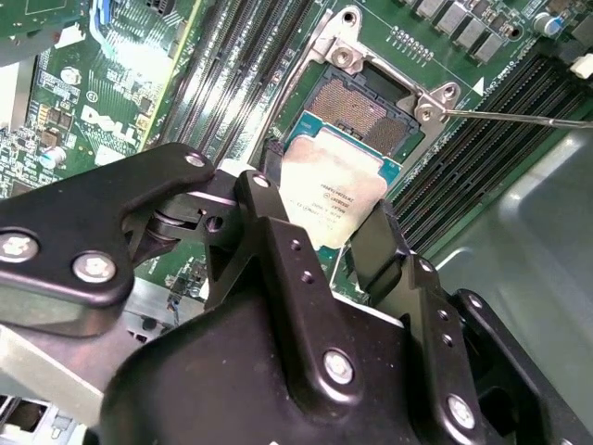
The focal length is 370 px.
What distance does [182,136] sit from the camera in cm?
17.4

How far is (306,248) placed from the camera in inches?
3.45

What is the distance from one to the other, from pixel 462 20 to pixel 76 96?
0.171m

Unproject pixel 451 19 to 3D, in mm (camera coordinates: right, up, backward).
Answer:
(61, 78, -141)

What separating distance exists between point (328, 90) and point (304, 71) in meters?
0.013

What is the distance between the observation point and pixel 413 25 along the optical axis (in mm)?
149

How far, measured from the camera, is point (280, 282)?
0.245 ft

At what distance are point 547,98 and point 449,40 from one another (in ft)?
0.174

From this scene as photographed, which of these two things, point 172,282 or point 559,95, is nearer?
point 559,95

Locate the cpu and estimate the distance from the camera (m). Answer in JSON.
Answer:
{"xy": [337, 184], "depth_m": 0.145}

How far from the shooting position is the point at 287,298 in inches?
2.79

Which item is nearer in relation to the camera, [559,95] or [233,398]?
[233,398]

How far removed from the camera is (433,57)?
0.513 feet

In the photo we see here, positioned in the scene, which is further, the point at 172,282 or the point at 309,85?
the point at 172,282

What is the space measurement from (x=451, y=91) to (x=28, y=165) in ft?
0.700

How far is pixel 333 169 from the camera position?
0.142 metres

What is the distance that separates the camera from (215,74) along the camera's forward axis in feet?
0.523

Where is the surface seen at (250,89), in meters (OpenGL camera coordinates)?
(-0.020, 0.058, -0.163)
